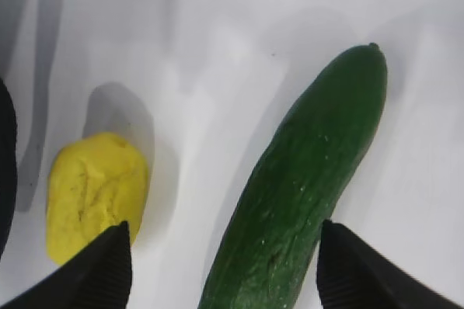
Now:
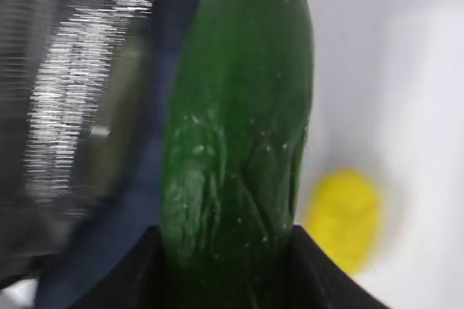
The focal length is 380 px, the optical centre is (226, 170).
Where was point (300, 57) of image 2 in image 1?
moved
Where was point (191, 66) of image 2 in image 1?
moved
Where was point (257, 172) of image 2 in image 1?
moved
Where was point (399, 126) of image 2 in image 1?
[138, 66]
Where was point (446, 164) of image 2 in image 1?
[191, 104]
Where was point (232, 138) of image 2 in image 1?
moved
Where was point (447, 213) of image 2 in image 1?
[200, 162]
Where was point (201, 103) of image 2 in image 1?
moved
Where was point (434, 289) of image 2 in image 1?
[201, 249]
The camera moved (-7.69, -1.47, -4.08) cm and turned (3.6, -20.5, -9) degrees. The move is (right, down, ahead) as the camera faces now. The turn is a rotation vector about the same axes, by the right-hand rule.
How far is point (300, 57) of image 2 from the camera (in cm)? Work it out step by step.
Same point in image 1: it moved, so can't triangulate
Depth: about 9.2 cm
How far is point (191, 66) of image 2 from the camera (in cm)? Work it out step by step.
Same point in image 1: it moved, so can't triangulate
Depth: about 9.1 cm
